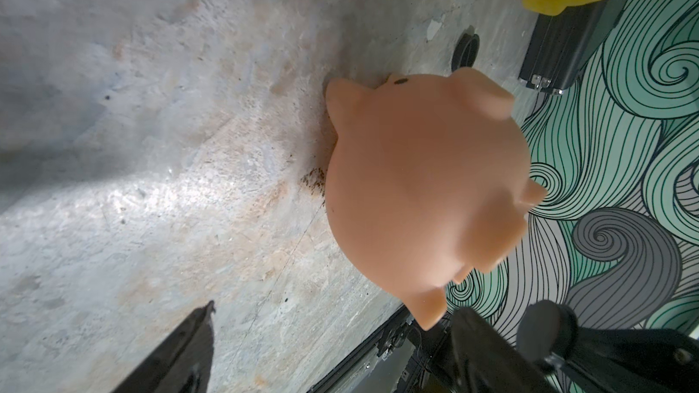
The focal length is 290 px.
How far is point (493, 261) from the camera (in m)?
0.12
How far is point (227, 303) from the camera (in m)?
0.18
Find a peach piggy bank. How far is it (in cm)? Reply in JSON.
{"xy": [433, 192], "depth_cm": 12.4}
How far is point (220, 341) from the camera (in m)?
0.19
